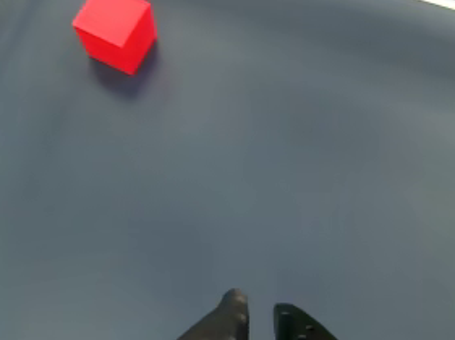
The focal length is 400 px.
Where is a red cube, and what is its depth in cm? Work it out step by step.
Position in the image: (115, 26)
Edge pixels: (80, 10), (152, 46)
Size in the image = sqrt((152 - 80)^2 + (46 - 10)^2) = 80 px
Physical size: about 4.2 cm
Depth = focal length * physical size / size in the image = 400 * 4.2 / 80 = 21.0 cm
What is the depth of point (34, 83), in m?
0.228
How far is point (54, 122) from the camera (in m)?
0.222
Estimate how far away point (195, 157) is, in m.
0.214
